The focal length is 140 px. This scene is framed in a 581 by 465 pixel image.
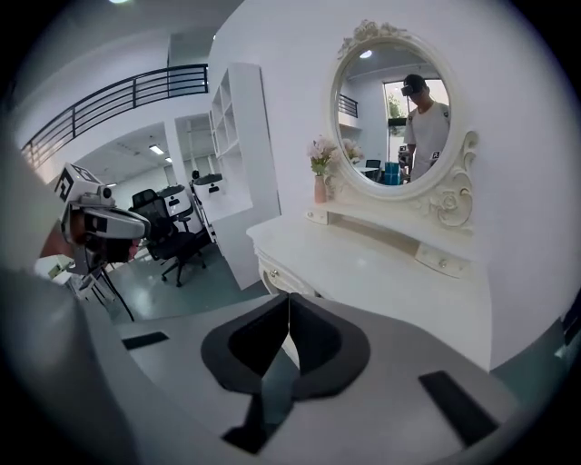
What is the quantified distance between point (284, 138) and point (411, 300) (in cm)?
103.9

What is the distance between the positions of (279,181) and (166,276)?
78.46 inches

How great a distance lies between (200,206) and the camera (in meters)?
1.911

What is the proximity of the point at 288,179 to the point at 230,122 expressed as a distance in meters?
0.745

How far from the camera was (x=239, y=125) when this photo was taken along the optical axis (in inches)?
31.53

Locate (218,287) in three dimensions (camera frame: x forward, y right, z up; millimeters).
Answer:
(1333, -793, -632)

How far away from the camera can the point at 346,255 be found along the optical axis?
1.450 ft

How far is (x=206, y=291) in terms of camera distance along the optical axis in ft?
4.203

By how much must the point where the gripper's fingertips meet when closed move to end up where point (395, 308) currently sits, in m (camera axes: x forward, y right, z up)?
(0.143, 0.247, -0.130)

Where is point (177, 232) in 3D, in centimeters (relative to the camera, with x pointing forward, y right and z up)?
(164.2, -162.2, -4.0)

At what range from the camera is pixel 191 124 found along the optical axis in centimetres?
217.7

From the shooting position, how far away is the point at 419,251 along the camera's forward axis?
342 mm

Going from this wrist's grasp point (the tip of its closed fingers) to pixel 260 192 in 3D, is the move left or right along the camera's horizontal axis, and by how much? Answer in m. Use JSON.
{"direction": "left", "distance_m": 0.238}

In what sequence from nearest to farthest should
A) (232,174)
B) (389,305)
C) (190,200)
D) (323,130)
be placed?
(389,305)
(323,130)
(232,174)
(190,200)

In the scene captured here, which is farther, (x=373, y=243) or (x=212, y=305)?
(x=212, y=305)

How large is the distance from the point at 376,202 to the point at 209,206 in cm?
150.7

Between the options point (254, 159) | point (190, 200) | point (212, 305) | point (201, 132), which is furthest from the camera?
point (201, 132)

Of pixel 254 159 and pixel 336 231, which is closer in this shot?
pixel 336 231

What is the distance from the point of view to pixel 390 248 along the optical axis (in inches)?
17.06

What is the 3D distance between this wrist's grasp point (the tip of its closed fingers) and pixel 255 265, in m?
1.254

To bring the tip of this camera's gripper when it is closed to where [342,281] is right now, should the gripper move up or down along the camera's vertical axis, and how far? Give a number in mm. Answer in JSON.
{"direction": "down", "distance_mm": 89}

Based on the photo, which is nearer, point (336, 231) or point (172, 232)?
point (336, 231)

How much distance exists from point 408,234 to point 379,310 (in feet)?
0.817

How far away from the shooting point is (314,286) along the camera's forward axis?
35.9cm

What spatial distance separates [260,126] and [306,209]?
761 millimetres

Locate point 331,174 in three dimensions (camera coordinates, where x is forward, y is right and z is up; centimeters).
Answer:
(62.3, 19.3, 26.1)

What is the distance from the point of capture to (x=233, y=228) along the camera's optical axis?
103.8cm
